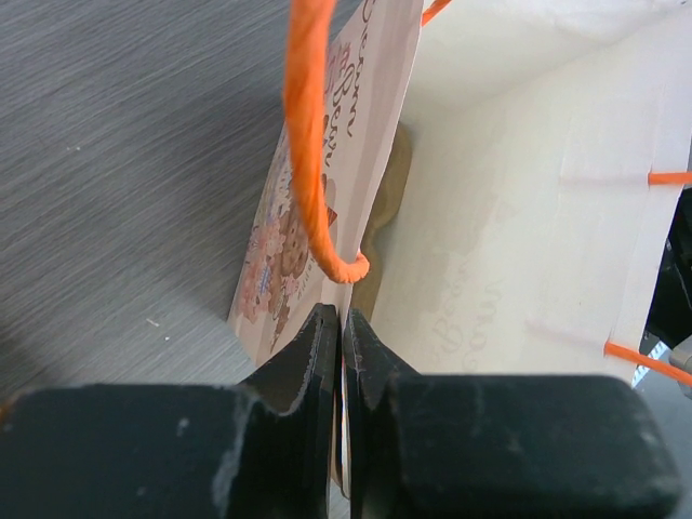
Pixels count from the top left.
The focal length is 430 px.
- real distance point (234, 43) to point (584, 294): 0.332 metres
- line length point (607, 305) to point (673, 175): 0.059 metres
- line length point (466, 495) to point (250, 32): 0.406 metres
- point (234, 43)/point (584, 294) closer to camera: point (584, 294)
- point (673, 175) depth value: 0.171 metres
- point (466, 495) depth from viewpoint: 0.029 metres
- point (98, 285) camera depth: 0.329 metres
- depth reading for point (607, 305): 0.173 metres
